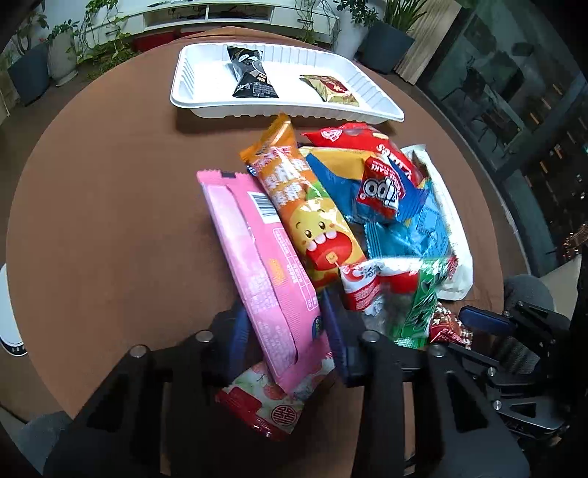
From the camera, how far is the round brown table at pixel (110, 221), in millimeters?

136 mm

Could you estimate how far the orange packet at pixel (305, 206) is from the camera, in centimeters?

12.3 cm

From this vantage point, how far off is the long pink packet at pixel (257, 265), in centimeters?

10.7 cm

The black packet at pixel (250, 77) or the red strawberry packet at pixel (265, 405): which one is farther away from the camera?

the black packet

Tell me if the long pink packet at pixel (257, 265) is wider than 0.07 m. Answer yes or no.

no

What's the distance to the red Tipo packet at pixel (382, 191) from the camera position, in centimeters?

12.7 cm

